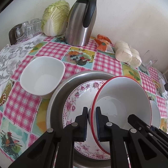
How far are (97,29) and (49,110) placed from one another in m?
0.52

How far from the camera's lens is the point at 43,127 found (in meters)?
0.16

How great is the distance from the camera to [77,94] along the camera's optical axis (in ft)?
0.56

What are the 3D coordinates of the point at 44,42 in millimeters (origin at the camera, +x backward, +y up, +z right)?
(-332, 216, -209)

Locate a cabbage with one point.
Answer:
(55, 18)

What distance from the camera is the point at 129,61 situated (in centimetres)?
32.9

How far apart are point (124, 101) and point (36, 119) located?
0.21m

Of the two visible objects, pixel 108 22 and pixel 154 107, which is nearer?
pixel 154 107

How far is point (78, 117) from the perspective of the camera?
9.1 cm

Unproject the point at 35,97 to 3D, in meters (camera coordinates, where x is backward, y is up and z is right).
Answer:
(-0.194, -0.035, -0.139)

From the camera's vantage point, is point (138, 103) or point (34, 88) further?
point (34, 88)

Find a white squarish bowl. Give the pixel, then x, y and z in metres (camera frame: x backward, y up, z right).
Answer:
(42, 76), at (-0.228, 0.025, -0.131)

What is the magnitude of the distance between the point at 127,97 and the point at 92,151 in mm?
129

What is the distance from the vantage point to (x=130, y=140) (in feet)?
0.17

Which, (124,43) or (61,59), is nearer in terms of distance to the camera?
(61,59)

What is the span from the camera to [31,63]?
176 mm

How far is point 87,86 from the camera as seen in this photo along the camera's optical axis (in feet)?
0.60

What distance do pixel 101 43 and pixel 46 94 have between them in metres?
0.32

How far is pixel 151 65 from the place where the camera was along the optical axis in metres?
0.33

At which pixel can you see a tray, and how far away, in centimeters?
(32, 38), 32.2 centimeters
